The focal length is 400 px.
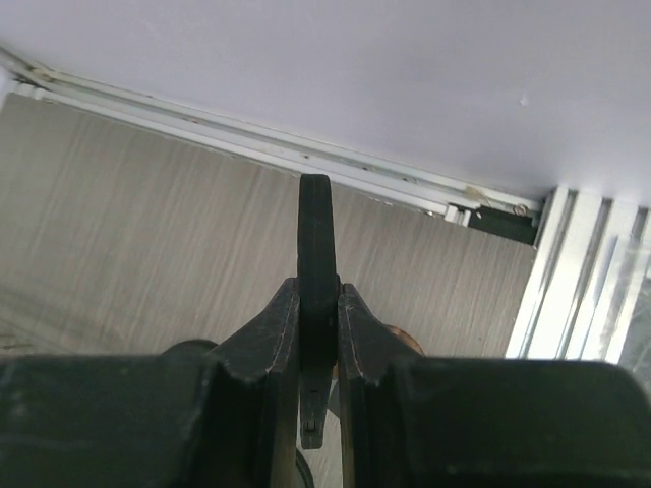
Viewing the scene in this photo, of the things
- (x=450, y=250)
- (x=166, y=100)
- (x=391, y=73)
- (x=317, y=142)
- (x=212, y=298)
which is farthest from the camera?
(x=166, y=100)

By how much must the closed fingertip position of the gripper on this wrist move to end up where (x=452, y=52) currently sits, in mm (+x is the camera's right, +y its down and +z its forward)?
(79, -134, 90)

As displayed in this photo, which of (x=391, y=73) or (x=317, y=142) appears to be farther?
(x=317, y=142)

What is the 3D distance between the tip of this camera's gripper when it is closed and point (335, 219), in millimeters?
273

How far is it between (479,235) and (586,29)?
0.22 metres

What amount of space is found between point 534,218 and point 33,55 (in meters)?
0.65

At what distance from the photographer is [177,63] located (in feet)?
1.28

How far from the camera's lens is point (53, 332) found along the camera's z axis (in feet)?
1.55

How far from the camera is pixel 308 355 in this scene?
0.398 feet

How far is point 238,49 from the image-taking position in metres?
0.32

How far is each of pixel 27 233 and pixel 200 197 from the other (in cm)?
24.6

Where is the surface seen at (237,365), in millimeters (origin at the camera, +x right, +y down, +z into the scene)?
(-16, 22, 71)

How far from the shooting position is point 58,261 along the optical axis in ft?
1.60

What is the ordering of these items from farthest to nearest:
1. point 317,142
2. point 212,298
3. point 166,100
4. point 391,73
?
point 166,100 → point 317,142 → point 212,298 → point 391,73

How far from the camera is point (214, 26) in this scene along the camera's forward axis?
0.30 meters

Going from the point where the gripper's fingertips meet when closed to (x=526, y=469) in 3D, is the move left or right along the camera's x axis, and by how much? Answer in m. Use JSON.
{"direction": "right", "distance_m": 0.017}

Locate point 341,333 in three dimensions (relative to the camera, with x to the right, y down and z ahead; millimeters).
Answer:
(3, 21, 94)

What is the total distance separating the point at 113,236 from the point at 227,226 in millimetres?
149

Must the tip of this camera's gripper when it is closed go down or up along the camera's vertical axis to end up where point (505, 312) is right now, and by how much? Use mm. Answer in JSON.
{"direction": "down", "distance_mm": 46}

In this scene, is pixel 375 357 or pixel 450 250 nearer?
pixel 375 357

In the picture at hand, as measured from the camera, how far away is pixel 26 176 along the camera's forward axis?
0.52m

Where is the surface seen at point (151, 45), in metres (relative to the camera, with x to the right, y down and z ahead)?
(-0.164, -0.185, 0.368)

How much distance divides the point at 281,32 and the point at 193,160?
0.23 metres

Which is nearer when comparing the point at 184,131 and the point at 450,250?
the point at 450,250

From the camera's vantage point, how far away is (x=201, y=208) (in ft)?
1.49

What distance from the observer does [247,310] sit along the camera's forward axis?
424mm

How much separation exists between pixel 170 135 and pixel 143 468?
51.7cm
